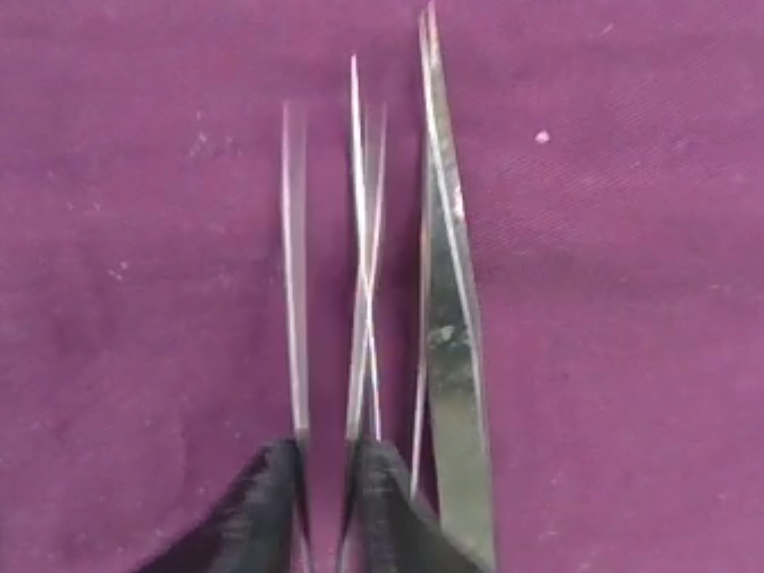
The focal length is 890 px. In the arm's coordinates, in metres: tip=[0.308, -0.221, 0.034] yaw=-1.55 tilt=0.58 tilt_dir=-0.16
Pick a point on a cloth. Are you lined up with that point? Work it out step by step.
Cloth: at (726, 98)
Spot straight below the gripper: (320, 410)
Error right in the image ≈ 0.075 m
Error up in the image ≈ 0.057 m
Image right, in the arm's axes = (cos(yaw), sin(yaw)) = (cos(-1.55), sin(-1.55)) = (0.021, -1.000)
Image up, in the arm's axes = (-sin(yaw), cos(yaw)) = (1.000, 0.021)
Move = error right * image right + error up * image up = 0.075 * (0.021, -1.000) + 0.057 * (1.000, 0.021) = (0.059, -0.074) m
New position = tip + move = (0.308, -0.221) + (0.059, -0.074) = (0.367, -0.295) m
Distance to move = sqrt(0.059^2 + (-0.074)^2) = 0.095 m
Lined up (within 0.02 m)? 0.095 >= 0.02, so no
